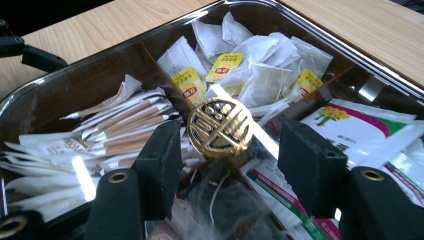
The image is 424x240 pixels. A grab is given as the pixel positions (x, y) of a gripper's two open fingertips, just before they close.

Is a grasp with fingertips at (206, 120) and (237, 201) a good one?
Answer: Yes

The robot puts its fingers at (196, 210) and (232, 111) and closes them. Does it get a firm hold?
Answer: Yes

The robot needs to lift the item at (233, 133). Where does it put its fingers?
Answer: [[174, 157], [271, 149]]

